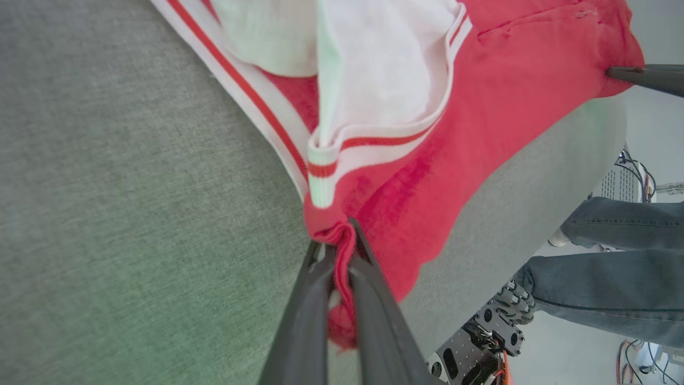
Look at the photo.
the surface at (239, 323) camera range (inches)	4.5
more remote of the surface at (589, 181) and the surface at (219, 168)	surface at (589, 181)
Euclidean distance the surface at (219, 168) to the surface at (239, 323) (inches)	2.7
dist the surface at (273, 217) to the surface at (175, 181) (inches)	1.7
